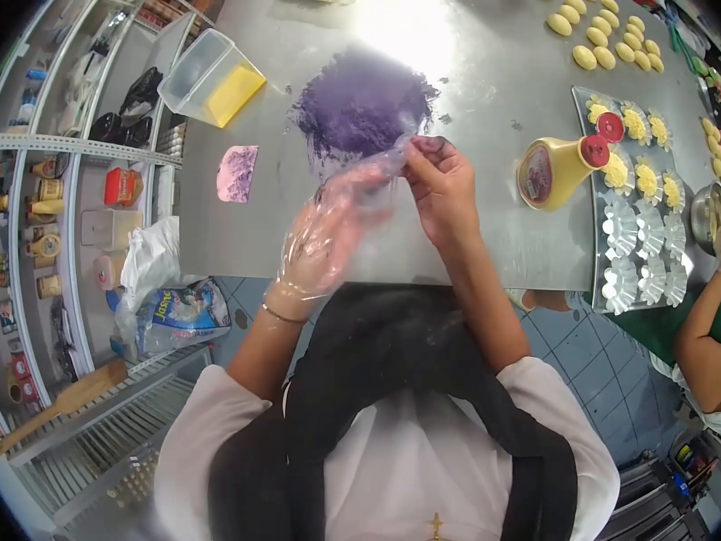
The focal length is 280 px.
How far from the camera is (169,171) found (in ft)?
4.204

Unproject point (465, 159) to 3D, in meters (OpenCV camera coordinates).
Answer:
(0.109, -0.117, 0.260)

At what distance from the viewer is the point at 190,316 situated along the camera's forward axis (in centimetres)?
130.8

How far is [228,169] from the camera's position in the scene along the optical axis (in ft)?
1.628

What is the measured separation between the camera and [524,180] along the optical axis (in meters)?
0.362

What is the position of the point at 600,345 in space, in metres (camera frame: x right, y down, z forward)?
(1.488, 0.450, 1.187)

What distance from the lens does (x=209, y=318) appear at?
1454 mm

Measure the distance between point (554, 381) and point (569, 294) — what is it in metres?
0.806

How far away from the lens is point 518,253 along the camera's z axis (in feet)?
1.357

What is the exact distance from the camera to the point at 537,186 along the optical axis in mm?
327

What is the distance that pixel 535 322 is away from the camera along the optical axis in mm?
1237

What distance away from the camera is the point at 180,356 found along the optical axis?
1403 millimetres

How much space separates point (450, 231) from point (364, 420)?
189mm

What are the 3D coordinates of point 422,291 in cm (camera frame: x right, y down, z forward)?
(9.9, 3.3, 43.6)

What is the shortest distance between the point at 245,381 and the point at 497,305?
32.9 centimetres

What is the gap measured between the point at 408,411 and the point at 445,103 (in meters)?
0.466
